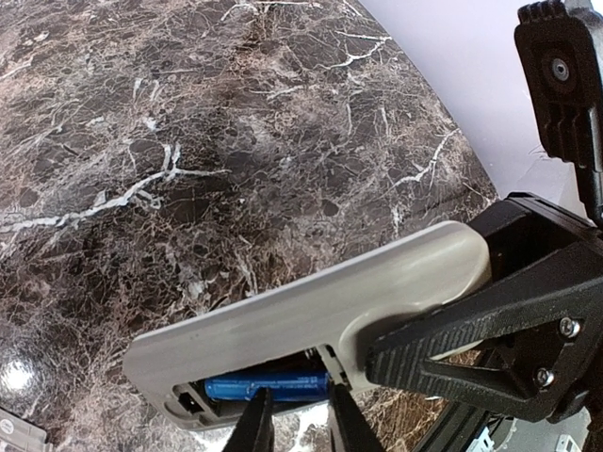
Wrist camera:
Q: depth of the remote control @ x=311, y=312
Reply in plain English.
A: The range from the camera to the remote control @ x=311, y=312 is 8.8 centimetres.
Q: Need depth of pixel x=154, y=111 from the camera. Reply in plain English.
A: Pixel x=154, y=111 sits 24.1 centimetres from the camera.
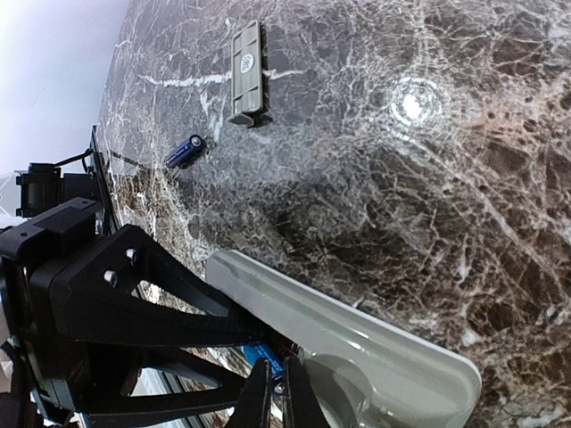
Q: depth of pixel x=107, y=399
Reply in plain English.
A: The range from the camera to pixel x=107, y=399 is 10.2 centimetres.
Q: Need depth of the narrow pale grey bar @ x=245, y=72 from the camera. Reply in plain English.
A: The narrow pale grey bar @ x=245, y=72 sits 14.9 centimetres from the camera.
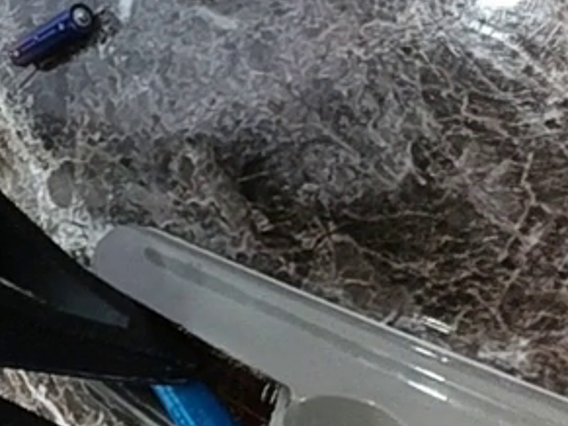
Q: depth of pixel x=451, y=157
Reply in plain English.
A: The range from the camera to pixel x=451, y=157 is 12.6 centimetres.
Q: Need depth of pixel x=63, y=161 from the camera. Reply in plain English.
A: Pixel x=63, y=161 sits 21.2 centimetres from the camera.
